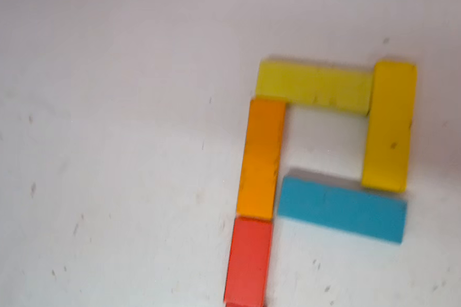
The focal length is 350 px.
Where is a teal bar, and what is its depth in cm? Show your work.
Location: (341, 211)
Edge pixels: (280, 192), (404, 220)
Size in the image = sqrt((404 - 280)**2 + (220 - 192)**2) = 127 px
True size ~ 9.1 cm
Depth = focal length * true size / size in the image = 350 * 9.1 / 127 = 25.1 cm
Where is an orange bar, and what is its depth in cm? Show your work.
Location: (262, 159)
Edge pixels: (254, 218), (269, 99)
Size in the image = sqrt((269 - 254)**2 + (218 - 99)**2) = 120 px
True size ~ 8.9 cm
Depth = focal length * true size / size in the image = 350 * 8.9 / 120 = 26.0 cm
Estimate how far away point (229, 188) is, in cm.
29.1
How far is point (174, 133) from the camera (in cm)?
30.7
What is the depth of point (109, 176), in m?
0.309
